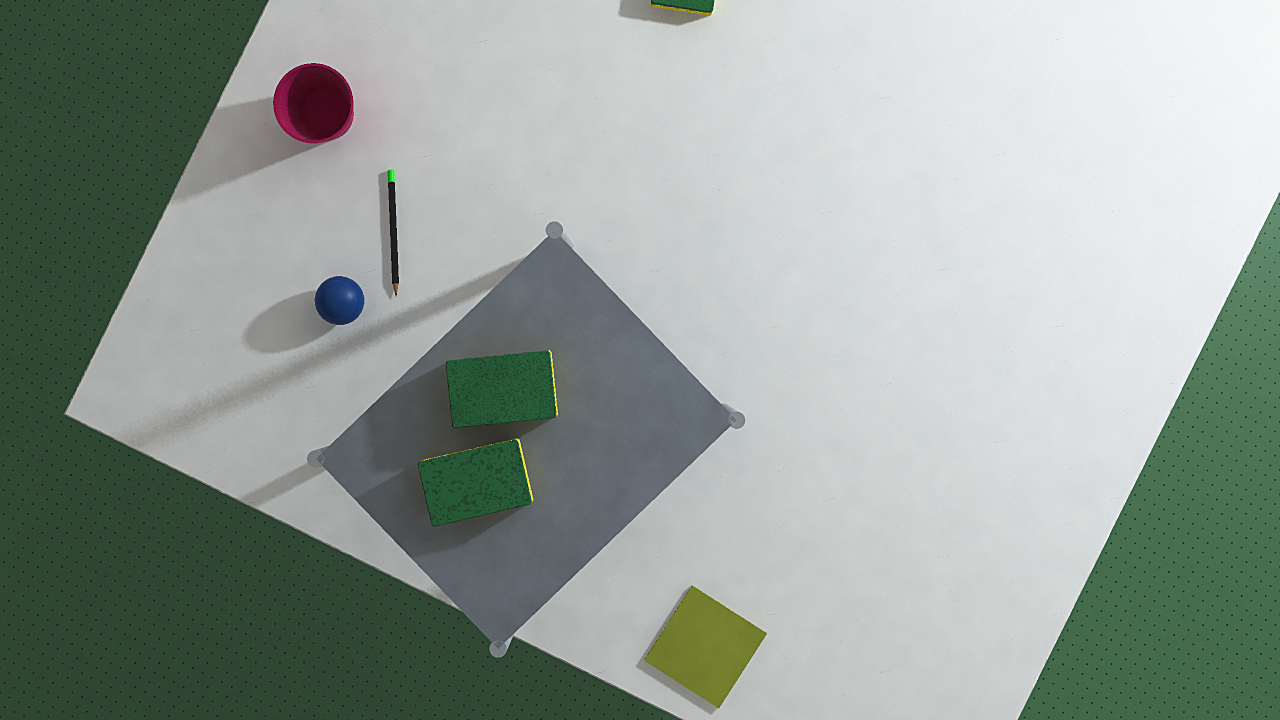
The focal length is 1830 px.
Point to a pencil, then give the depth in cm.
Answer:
(393,229), 213.7 cm

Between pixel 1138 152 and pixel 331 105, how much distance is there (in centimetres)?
94.5

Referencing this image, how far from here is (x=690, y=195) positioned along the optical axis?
7.035 ft

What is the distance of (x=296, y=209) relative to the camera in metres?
2.144

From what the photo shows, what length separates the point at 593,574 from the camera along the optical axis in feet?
7.042

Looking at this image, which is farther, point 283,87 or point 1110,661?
point 1110,661

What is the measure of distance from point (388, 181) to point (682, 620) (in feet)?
2.023

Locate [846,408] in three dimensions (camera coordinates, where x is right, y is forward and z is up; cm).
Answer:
(24.2, 214.6, -5.7)

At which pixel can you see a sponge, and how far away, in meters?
(475, 482), 1.824 meters

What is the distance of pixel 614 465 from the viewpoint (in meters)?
1.856

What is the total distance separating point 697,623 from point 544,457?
389mm

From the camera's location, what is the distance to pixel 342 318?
2.099m

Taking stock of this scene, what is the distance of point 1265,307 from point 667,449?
151.5 centimetres

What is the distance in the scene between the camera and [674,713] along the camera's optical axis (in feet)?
7.045

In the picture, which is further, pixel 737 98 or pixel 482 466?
pixel 737 98

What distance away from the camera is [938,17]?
214.3 centimetres

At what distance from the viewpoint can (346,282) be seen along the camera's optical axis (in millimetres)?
2100

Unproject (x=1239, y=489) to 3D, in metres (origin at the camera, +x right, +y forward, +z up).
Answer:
(0.978, 2.989, -0.211)

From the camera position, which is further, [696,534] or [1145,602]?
[1145,602]
